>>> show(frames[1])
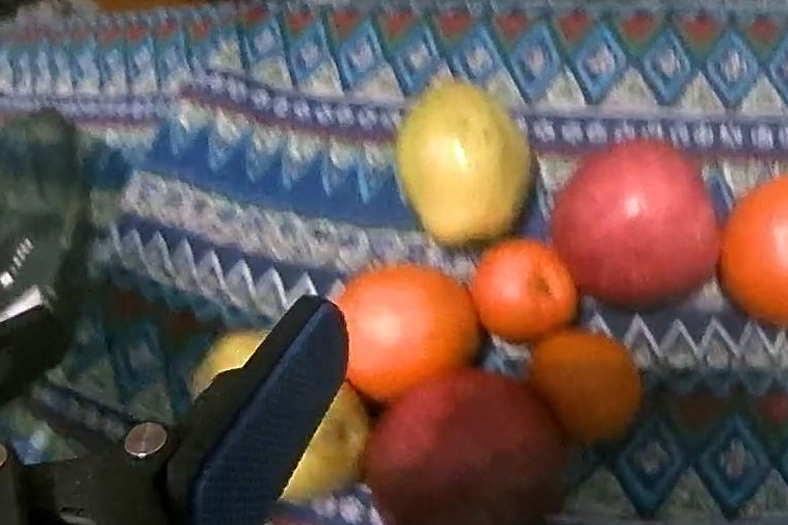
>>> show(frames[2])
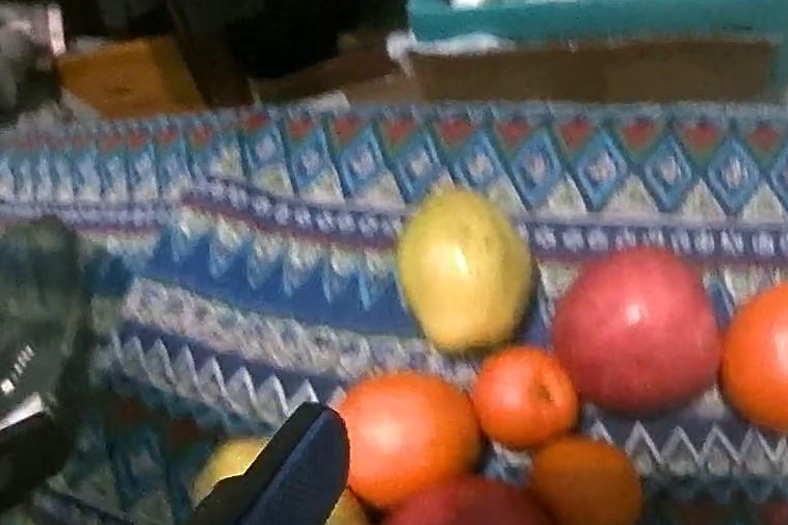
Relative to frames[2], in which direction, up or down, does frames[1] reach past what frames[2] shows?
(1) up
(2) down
(2) down
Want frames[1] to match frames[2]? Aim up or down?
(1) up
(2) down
(1) up
